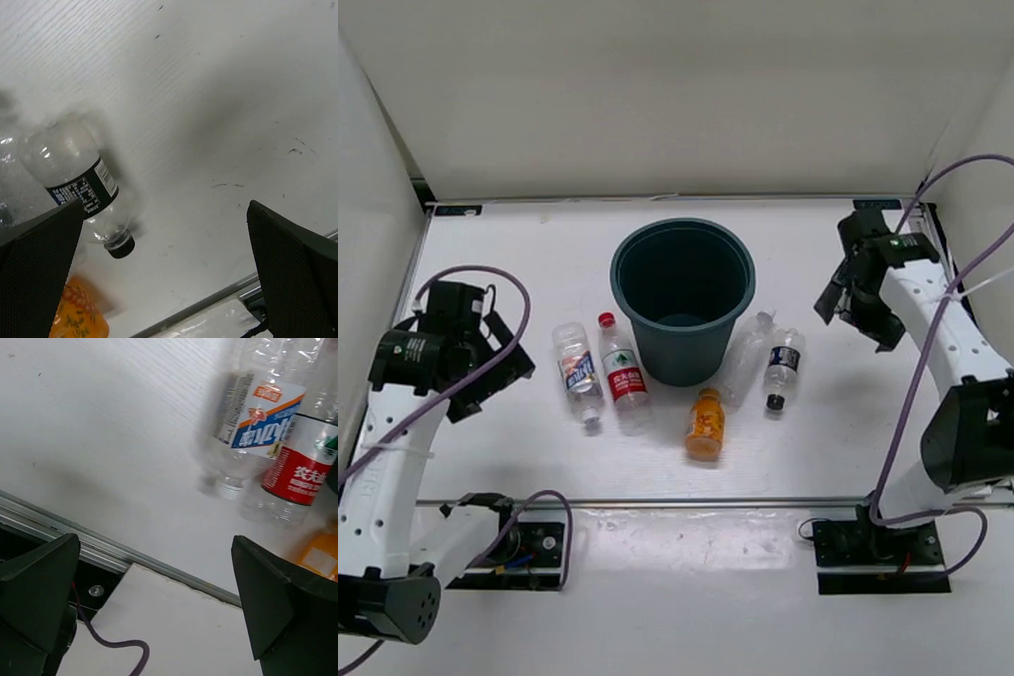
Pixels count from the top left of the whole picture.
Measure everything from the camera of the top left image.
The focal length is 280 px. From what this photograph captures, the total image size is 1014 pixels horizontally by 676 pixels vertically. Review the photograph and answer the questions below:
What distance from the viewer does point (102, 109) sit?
0.27 metres

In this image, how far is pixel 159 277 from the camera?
368mm

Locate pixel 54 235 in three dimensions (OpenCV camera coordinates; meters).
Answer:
(-0.048, 0.028, 0.116)

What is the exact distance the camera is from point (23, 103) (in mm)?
262

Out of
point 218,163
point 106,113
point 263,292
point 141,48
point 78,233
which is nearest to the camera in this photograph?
point 263,292

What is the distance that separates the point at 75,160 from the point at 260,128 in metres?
0.18

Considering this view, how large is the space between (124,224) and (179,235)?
0.07 meters

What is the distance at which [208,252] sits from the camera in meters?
0.35

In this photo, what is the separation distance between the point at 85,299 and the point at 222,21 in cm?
34.9

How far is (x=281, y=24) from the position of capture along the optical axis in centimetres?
23.2

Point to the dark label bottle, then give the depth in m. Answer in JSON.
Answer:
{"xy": [81, 184], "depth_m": 0.242}

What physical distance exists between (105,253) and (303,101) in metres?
0.28

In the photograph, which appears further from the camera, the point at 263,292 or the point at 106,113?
the point at 106,113

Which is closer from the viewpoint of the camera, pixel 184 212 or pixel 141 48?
pixel 141 48

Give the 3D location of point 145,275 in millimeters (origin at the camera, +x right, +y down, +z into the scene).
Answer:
(-31, 142, 367)

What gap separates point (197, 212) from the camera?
32.1 centimetres

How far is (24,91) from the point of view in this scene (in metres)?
0.26

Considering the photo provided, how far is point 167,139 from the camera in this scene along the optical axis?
27.9 centimetres
